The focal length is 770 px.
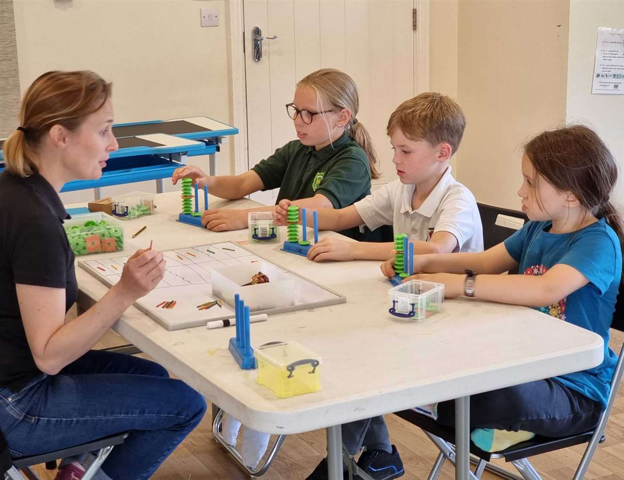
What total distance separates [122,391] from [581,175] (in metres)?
0.98

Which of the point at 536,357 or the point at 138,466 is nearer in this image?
the point at 536,357

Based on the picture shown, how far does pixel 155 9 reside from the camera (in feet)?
14.1

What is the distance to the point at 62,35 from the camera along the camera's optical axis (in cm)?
412

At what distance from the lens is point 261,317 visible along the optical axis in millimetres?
1329

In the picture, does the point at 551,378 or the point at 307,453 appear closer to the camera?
the point at 551,378

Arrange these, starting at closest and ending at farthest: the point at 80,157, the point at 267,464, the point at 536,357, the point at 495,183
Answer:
the point at 536,357 < the point at 80,157 < the point at 267,464 < the point at 495,183

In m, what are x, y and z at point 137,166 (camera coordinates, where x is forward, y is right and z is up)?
(3.24, -0.74, 0.31)

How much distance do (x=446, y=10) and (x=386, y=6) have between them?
41cm

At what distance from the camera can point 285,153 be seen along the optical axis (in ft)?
8.45

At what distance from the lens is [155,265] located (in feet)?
4.31

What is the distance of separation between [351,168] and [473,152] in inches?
114

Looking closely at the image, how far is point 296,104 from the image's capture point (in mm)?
2336

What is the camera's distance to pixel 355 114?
2428 mm

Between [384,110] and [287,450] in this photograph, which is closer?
[287,450]

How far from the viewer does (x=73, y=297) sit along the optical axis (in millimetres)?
1450

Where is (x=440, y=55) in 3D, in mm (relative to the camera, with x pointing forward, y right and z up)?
(5125, 859, 1233)

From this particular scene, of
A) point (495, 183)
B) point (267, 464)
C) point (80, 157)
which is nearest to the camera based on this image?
point (80, 157)

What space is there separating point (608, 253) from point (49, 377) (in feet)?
3.54

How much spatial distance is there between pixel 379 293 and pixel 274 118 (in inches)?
133

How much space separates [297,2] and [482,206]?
3039mm

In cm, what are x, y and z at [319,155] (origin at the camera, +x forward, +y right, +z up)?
(241, 2, 26)

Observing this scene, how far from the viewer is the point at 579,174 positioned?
1.52 meters
